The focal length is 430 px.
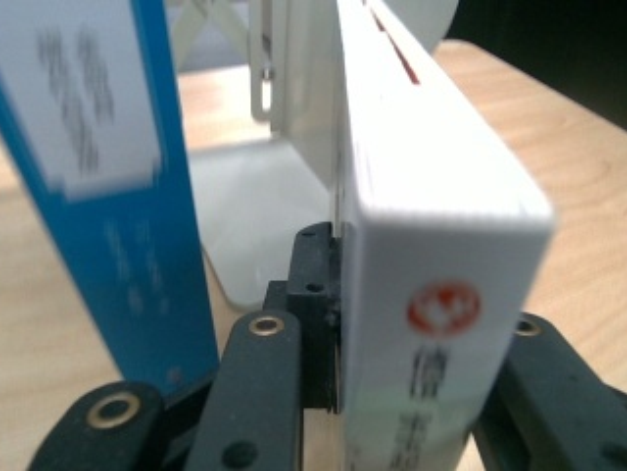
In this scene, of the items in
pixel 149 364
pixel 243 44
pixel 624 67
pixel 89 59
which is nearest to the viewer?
pixel 89 59

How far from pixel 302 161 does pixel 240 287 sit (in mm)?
112

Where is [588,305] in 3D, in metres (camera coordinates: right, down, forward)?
(0.146, 0.037, 0.221)

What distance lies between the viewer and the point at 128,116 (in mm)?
71

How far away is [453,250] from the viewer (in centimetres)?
4.3

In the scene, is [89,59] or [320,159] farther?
[320,159]

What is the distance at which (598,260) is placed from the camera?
24.5cm

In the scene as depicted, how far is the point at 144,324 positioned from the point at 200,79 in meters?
0.311

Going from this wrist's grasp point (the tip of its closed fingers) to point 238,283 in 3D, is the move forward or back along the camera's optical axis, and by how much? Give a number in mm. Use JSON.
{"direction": "forward", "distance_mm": 99}

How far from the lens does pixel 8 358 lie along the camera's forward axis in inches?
7.06

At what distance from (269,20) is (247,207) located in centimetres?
11.4

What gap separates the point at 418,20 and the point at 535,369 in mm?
142

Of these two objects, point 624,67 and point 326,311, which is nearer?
point 326,311

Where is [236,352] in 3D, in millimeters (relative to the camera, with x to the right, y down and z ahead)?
(-12, 18, 66)

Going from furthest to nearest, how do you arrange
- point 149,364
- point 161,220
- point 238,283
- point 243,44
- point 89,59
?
1. point 243,44
2. point 238,283
3. point 149,364
4. point 161,220
5. point 89,59

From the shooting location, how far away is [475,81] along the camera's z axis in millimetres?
404

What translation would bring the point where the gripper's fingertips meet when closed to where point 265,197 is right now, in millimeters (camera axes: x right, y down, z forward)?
(-41, -31, 146)

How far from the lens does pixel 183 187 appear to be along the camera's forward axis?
0.084 m

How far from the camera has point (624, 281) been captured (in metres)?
0.235

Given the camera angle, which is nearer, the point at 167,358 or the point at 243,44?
the point at 167,358

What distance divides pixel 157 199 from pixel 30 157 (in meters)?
0.022

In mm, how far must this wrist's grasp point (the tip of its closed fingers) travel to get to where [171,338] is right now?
55

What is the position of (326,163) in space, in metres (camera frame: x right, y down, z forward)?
(0.008, -0.044, 0.262)

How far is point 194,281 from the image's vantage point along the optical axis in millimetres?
104

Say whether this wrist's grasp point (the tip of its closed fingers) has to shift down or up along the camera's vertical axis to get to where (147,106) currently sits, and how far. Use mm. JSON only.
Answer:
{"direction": "up", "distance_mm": 29}

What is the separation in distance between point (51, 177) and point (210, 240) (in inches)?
6.29

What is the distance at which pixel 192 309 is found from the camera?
0.111m
